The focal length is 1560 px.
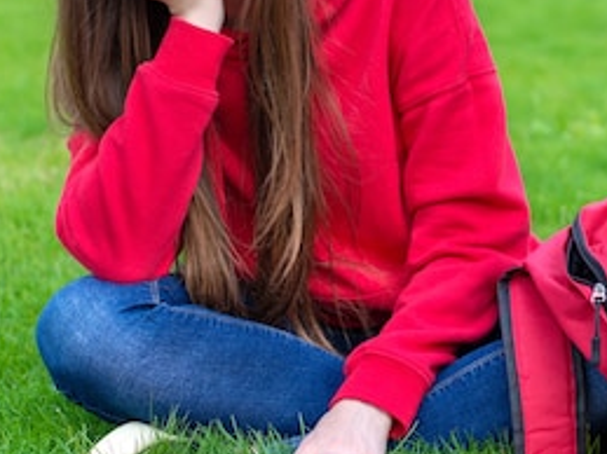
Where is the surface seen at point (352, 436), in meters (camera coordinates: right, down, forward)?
(0.07, 0.31, 2.34)

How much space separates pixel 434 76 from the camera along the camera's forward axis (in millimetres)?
2526

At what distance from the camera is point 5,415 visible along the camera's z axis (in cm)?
279

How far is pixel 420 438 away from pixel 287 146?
1.73 ft

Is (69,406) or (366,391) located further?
(69,406)

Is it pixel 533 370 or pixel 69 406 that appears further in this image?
pixel 69 406

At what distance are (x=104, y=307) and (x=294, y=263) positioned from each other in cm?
33

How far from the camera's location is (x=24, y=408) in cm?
284

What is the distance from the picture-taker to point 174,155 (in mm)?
2442

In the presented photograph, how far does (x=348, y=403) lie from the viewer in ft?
7.88

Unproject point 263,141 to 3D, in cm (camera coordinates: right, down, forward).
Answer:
(-7, -15, 265)

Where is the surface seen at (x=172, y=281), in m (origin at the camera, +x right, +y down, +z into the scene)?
(-0.23, 0.10, 2.77)

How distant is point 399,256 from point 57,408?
68 cm

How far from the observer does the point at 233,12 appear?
8.49 feet

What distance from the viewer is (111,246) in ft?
8.41

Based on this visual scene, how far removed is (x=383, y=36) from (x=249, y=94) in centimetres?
25

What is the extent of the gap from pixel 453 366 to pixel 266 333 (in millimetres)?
328

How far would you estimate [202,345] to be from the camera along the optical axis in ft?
8.58

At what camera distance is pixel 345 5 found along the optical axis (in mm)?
2543

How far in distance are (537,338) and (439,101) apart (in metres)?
0.42
